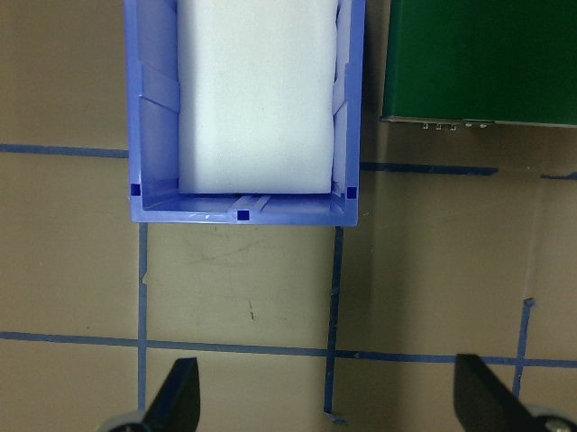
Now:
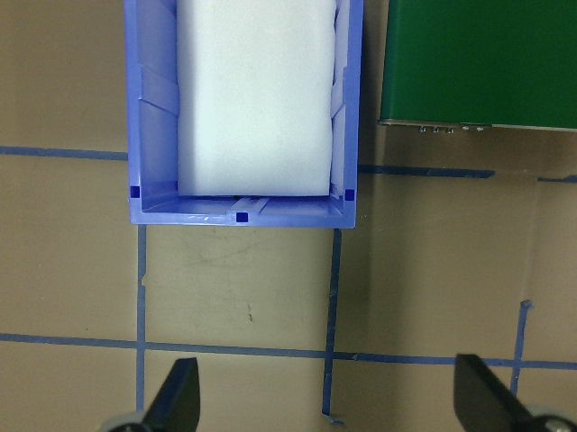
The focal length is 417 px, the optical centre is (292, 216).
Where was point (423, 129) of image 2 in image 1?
[425, 126]
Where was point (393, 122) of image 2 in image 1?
[395, 119]
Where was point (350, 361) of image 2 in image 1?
[352, 359]
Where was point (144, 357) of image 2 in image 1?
[146, 356]
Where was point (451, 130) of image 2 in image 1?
[454, 127]
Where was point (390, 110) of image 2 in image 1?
[392, 107]
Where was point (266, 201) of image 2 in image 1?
[267, 198]
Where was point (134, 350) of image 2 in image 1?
[136, 348]
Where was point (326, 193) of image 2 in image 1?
[328, 190]
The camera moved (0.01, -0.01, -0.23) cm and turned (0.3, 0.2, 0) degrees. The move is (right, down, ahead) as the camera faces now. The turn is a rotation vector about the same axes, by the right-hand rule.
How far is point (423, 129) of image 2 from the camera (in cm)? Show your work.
In image 1: (425, 126)
Lens distortion: small
Without the rotation = (425, 126) rotated by (-0.3, -0.2, 0) degrees = (423, 128)
Parallax in y = 128 - 129 = -1 px, too small to triangulate
Estimated depth ≈ 47.2 cm
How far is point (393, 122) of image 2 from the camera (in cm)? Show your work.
In image 1: (395, 119)
Lens distortion: small
Without the rotation = (395, 119) rotated by (-0.3, -0.2, 0) degrees = (393, 121)
Parallax in y = 121 - 122 = -1 px, too small to triangulate
Estimated depth ≈ 42.5 cm
